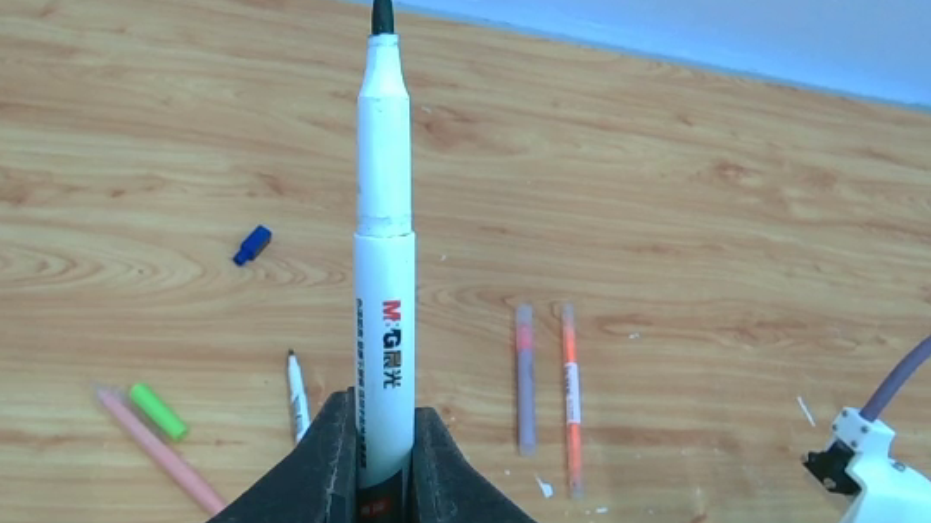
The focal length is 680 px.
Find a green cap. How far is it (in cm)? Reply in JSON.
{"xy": [144, 397], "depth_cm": 40.9}
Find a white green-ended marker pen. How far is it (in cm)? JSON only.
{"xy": [386, 233], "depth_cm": 10.3}
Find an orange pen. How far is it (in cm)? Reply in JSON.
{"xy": [574, 415], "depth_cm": 48.4}
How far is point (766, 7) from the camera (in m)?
0.715
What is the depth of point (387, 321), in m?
0.107
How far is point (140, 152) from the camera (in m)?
0.511
